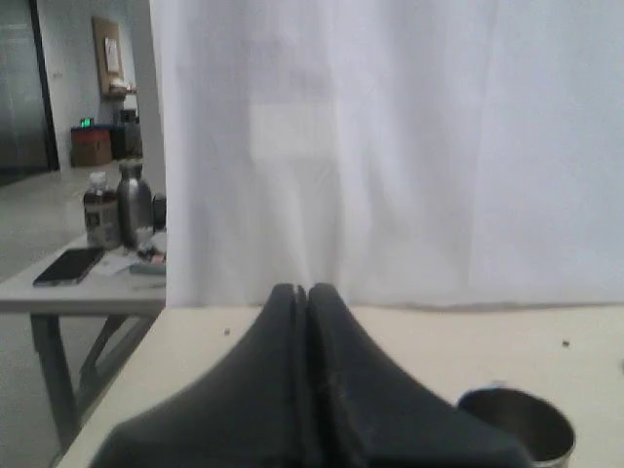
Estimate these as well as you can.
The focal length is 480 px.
> Looking at the brown bottle, how wide is it in cm? No need to be exact.
7 cm
> What is the longest measurement of the brown bottle in cm? No need to be exact.
17 cm
> How far back from the lens is the brown bottle in cm? No need to be exact.
103 cm
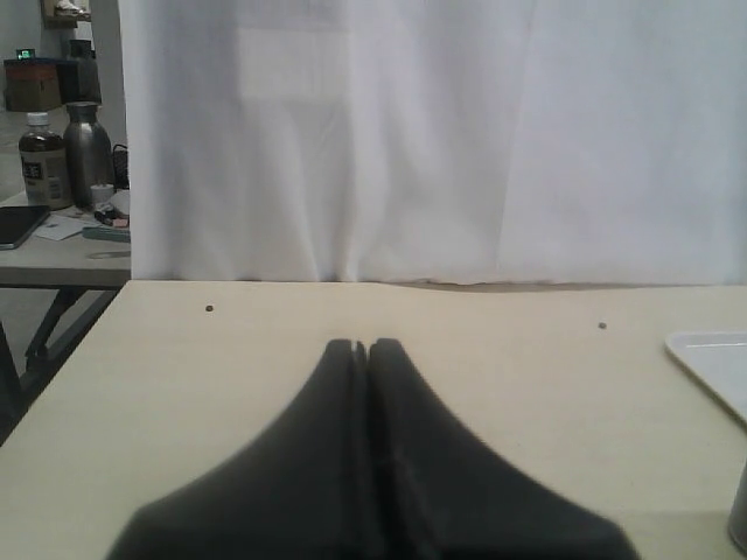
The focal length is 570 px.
> How far back from the lens is the brown bottle in cm? No need to be exact.
95 cm
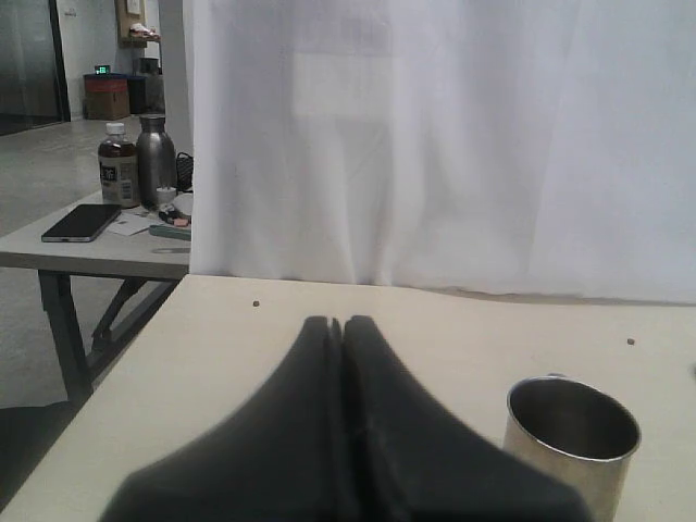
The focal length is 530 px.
> How far back from the lens is the brown bottle in cm? No need to be exact.
99 cm
